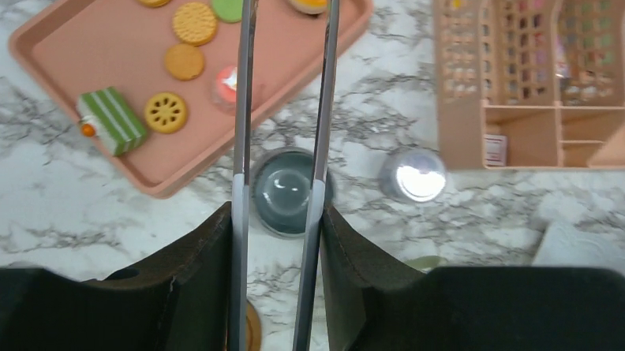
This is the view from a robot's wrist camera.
In the picture, would the yellow cookie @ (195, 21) be moved right or left to get to the peach tray @ (91, 45)?
left
Does forward motion of 200 mm put the gripper's fingertips on the far side of the point level with the yellow cookie? (yes/no)
No
If the gripper were moved 100 mm forward, would its fingertips pass beyond the peach tray @ (91, 45)? (yes/no)
No
